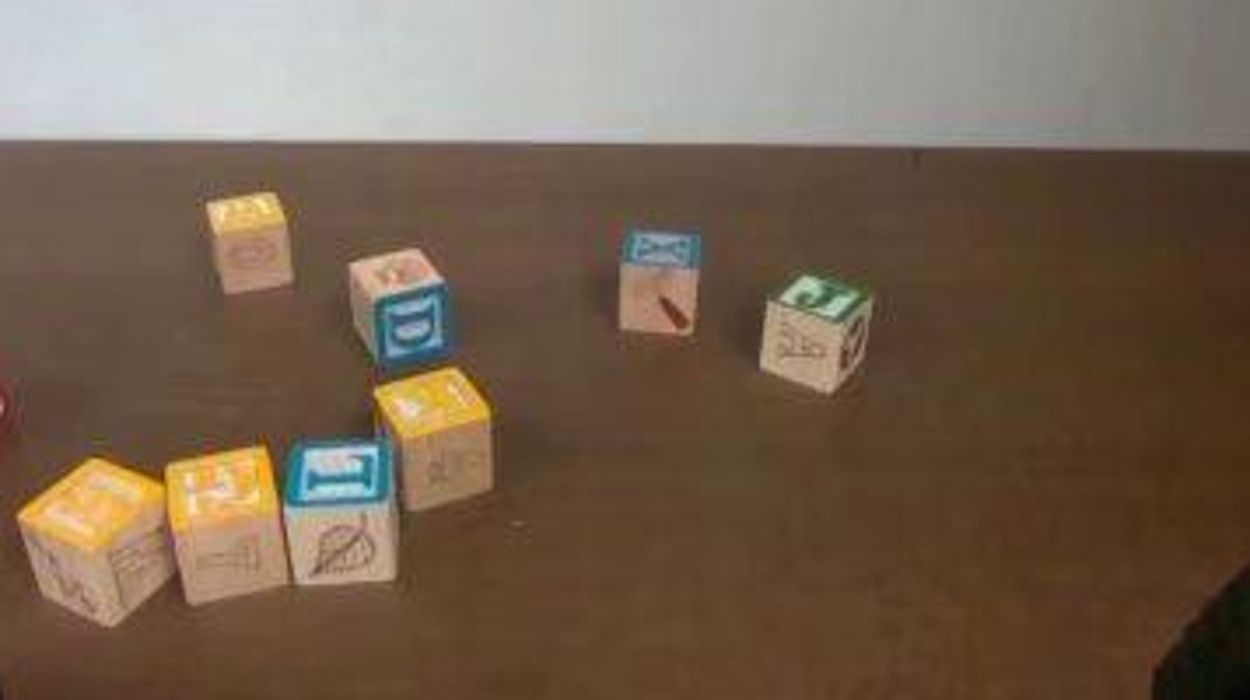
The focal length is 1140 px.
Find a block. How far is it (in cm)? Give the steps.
Pixel: (92, 523)
Edges: (39, 588), (166, 495)
Size in the image = sqrt((166 - 39)^2 + (588 - 495)^2) = 157 px
Physical size: about 4.8 cm
Distance = focal length * physical size / size in the image = 1140 * 4.8 / 157 = 34.9 cm
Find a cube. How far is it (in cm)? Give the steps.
Pixel: (341, 509)
Edges: (341, 442), (341, 582)
Size in the image = 582 - 442 = 140 px
Physical size: about 4.1 cm
Distance = focal length * physical size / size in the image = 1140 * 4.1 / 140 = 33.4 cm
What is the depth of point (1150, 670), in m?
0.309
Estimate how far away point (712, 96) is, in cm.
61.3
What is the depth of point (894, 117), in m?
0.616
